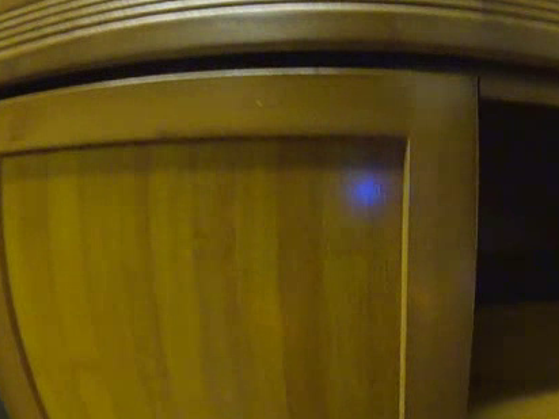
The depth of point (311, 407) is 19.1 centimeters.
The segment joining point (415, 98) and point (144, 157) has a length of 12.1 centimeters.
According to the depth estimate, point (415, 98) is 17.2 centimeters from the camera.
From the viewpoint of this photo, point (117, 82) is 18.3 centimeters away.
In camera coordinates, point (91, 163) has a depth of 19.0 centimeters.
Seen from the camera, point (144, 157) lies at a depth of 18.7 centimeters.
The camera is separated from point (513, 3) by 16.1 centimeters.
